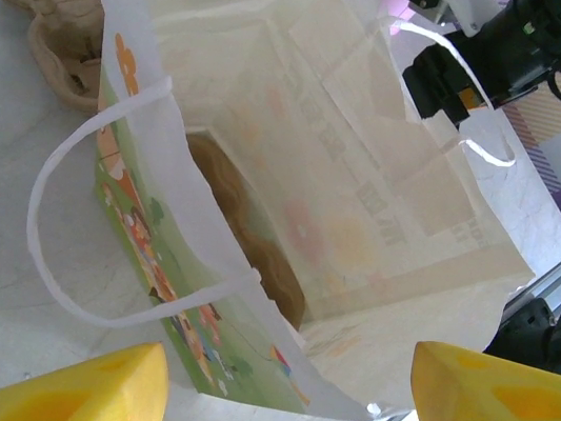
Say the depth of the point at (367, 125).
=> About 24.1 centimetres.
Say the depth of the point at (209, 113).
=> About 36.2 centimetres.
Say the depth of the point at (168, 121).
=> About 14.5 centimetres.
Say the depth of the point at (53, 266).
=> About 35.0 centimetres.
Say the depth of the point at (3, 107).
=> About 37.4 centimetres.
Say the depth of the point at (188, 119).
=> About 36.3 centimetres.
